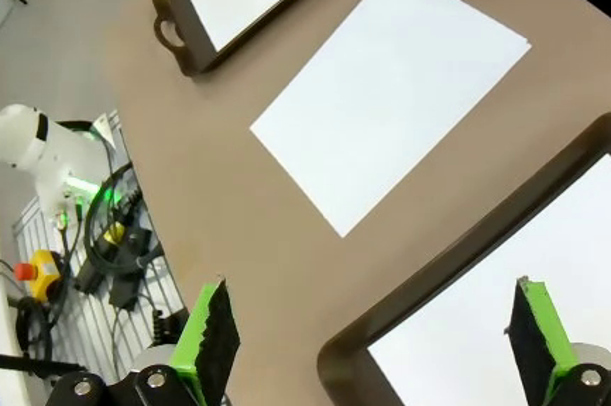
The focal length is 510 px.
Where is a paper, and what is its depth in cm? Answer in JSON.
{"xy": [414, 58], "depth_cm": 59.2}
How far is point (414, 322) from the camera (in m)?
0.465
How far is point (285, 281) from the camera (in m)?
0.543
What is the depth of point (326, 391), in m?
0.446
